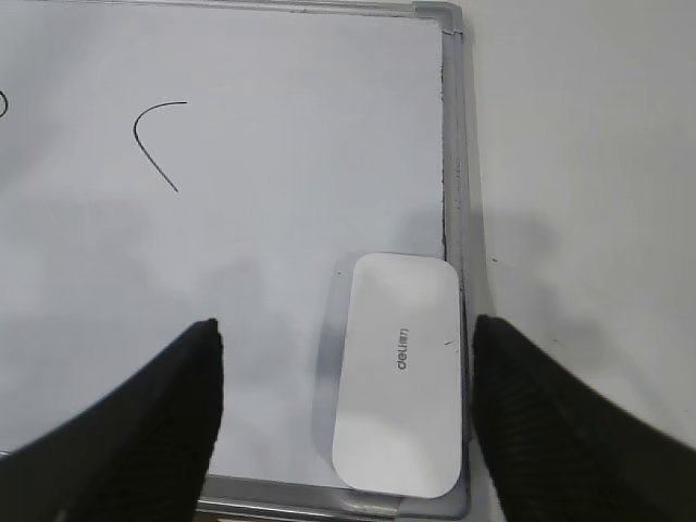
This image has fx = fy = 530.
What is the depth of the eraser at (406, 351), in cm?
28.7
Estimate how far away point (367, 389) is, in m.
0.26
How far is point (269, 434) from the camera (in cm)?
28.2
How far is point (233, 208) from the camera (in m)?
0.37
